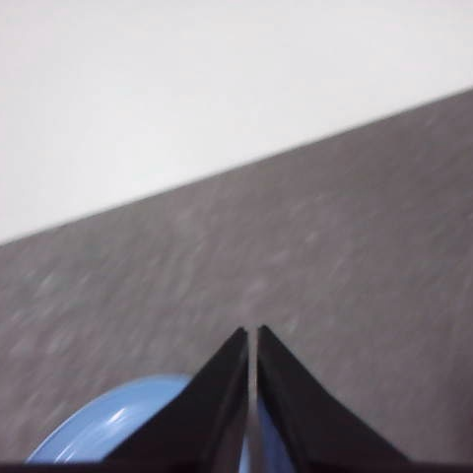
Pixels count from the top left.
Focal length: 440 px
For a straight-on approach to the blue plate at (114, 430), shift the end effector 0.111 meters to the left and 0.209 meters down.
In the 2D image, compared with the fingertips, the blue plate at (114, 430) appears lower.
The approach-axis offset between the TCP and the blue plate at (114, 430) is 0.179 meters.
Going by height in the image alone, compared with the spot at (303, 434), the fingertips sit higher.
